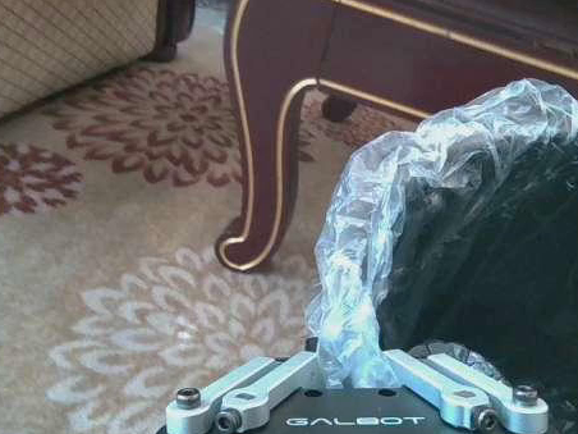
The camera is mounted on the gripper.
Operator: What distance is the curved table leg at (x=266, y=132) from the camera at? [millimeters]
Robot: 647 mm or so.
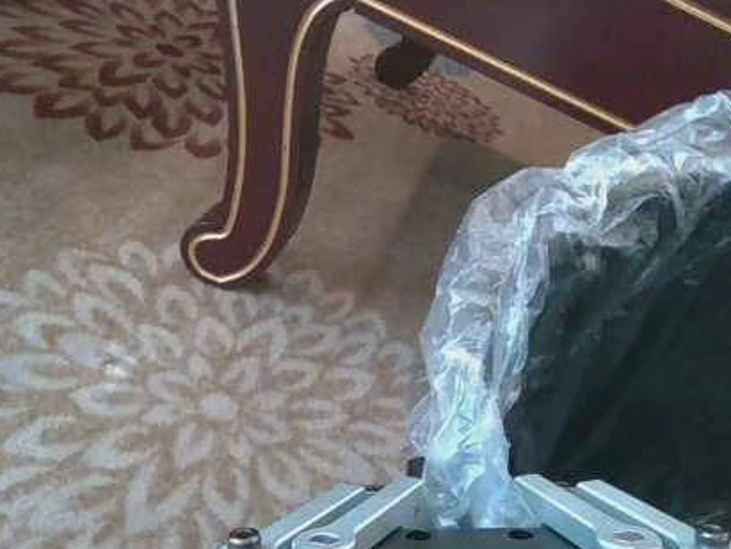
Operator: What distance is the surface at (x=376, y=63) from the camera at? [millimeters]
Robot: 1298 mm or so.
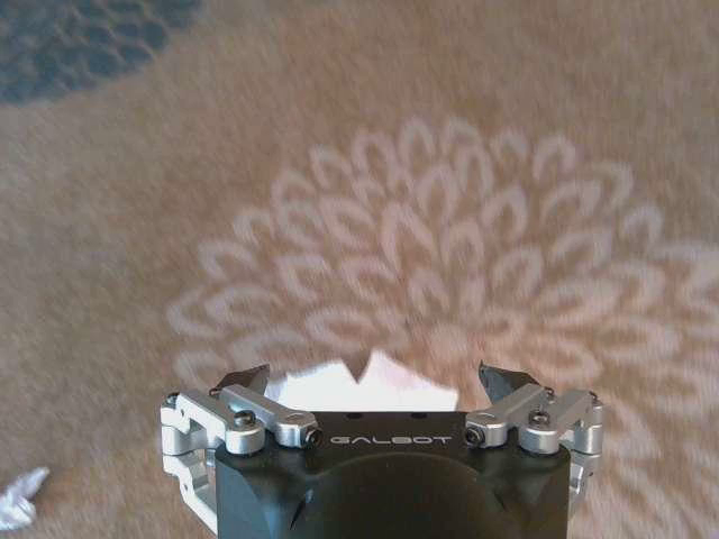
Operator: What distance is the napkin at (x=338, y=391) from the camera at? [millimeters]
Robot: 327 mm or so.
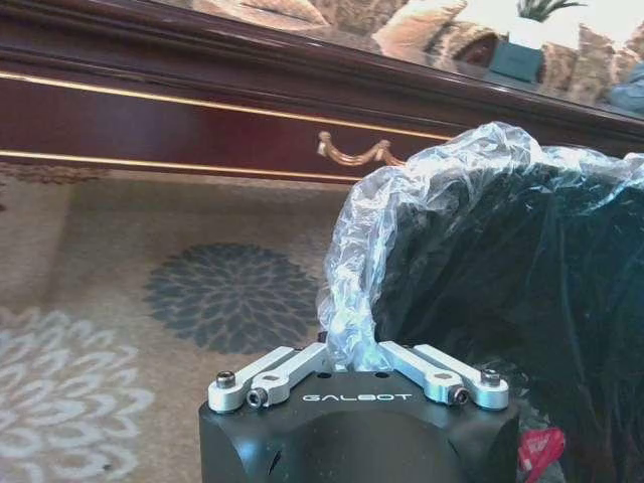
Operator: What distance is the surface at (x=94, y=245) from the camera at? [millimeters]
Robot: 871 mm or so.
